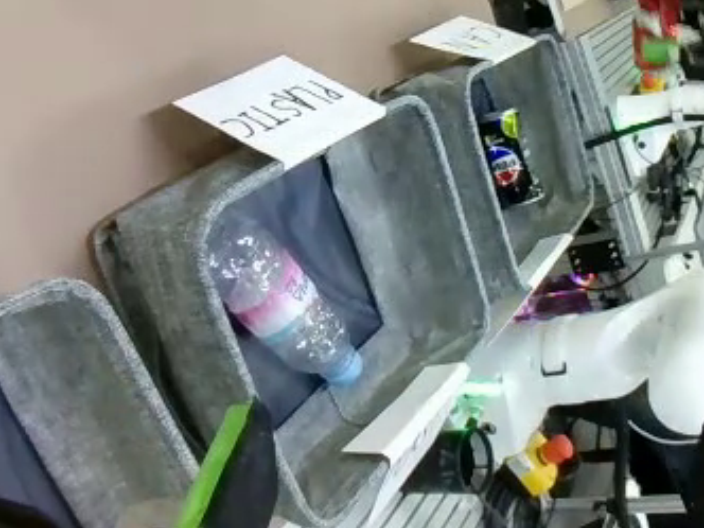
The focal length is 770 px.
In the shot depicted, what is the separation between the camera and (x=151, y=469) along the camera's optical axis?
405 mm

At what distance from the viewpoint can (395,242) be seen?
2.242ft

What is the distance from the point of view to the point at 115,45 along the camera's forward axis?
493 millimetres

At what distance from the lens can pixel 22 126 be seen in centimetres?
43.0

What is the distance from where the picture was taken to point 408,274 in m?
0.688

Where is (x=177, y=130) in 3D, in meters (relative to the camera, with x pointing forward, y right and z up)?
(0.534, -0.125, 0.094)

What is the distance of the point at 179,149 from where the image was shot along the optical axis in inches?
21.02

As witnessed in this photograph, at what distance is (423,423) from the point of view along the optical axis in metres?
0.578

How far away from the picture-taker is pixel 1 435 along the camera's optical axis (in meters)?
0.386

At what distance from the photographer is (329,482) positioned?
527 millimetres
